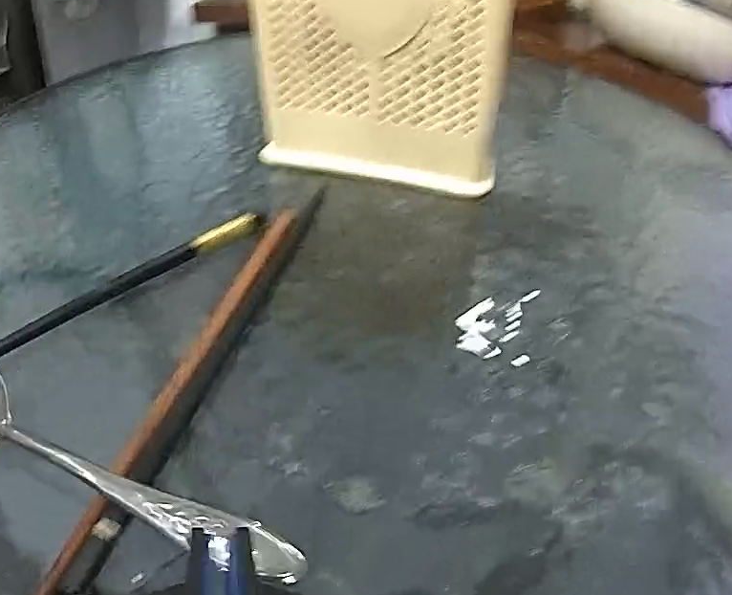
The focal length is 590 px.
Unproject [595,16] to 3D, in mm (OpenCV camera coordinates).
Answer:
(367, -424, 771)

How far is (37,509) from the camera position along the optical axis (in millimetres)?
152

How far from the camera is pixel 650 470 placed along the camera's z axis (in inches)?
7.46

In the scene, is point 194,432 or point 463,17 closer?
point 194,432

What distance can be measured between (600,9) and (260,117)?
24.49 inches

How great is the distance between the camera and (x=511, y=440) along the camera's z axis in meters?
0.20

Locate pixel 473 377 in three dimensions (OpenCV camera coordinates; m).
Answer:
(0.041, 0.028, 0.217)

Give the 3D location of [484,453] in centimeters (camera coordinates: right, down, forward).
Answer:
(4.1, 5.0, 18.9)

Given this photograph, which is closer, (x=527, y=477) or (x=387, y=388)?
(x=527, y=477)

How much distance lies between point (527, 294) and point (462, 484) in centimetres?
11.2

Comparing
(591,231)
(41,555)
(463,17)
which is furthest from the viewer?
(591,231)

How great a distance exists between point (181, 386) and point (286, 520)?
62 mm

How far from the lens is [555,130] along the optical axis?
0.44m

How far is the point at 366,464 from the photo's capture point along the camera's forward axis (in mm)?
181

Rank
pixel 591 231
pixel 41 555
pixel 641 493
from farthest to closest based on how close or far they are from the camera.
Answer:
pixel 591 231 > pixel 641 493 > pixel 41 555

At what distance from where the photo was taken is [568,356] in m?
0.23

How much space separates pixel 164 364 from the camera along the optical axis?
208 millimetres

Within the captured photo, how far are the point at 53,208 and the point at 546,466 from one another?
0.29m

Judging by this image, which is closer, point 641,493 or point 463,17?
point 641,493

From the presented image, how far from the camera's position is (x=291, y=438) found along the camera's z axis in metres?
0.19

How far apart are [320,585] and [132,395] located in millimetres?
97

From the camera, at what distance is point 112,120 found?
1.352 feet

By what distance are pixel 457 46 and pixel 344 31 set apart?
5.7 cm
